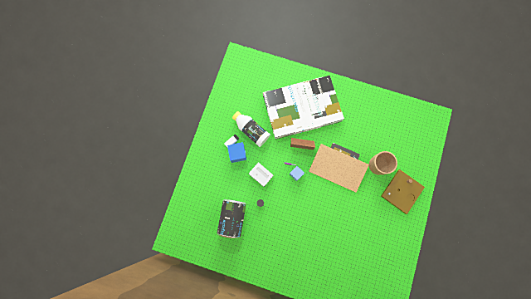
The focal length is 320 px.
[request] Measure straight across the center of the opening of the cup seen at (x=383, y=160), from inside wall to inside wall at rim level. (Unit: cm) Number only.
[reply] 6
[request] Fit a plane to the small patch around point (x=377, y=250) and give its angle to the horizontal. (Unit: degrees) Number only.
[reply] 0
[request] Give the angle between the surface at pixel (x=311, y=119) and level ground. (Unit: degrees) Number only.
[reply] 0
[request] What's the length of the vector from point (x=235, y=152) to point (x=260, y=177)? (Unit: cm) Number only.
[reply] 11
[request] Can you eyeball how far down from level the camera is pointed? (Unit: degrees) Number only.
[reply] 79
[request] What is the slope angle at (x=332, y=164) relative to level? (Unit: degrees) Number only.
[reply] 15
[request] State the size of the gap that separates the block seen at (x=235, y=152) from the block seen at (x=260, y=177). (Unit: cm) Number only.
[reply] 4
